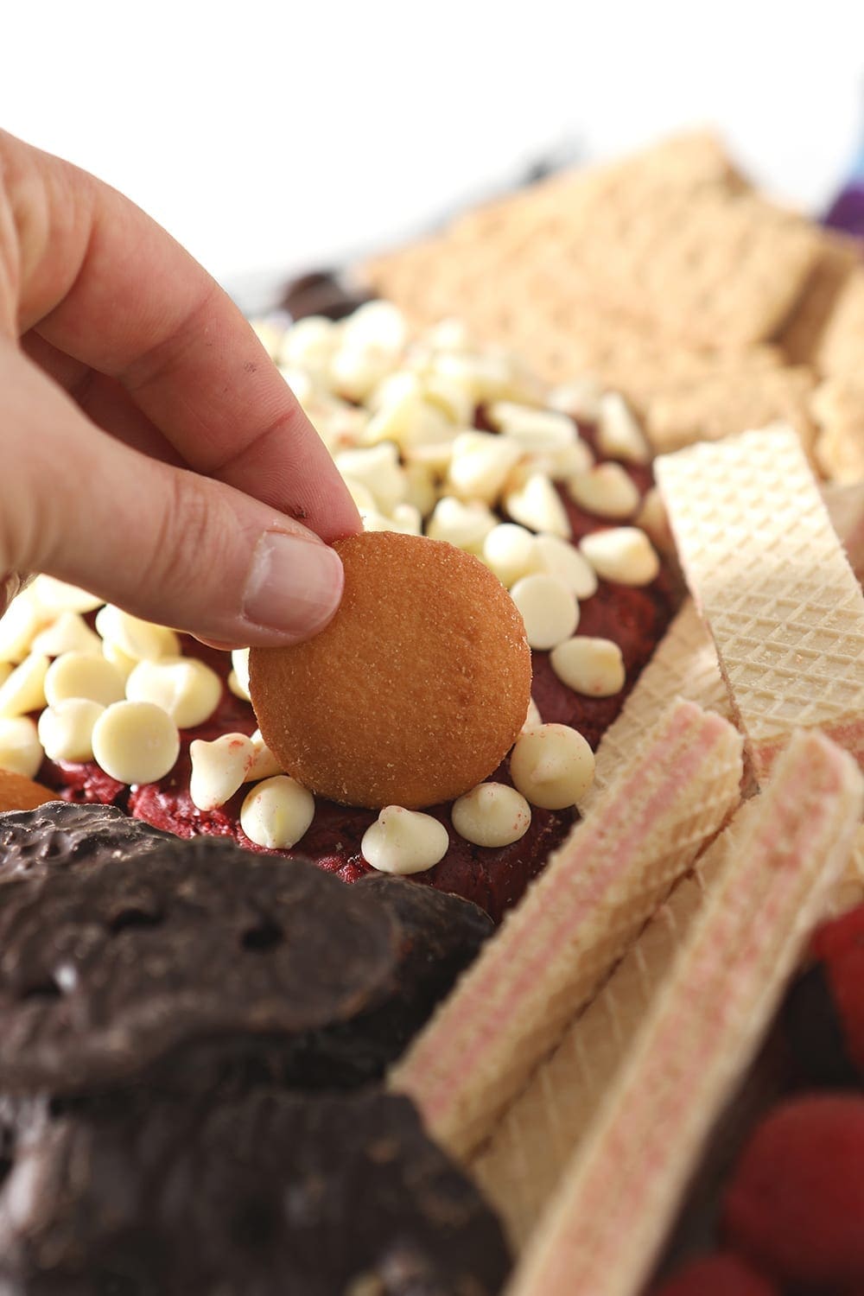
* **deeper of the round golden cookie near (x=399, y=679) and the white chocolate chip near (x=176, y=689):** white chocolate chip
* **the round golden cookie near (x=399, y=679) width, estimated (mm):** 34
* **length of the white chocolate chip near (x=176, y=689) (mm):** 13
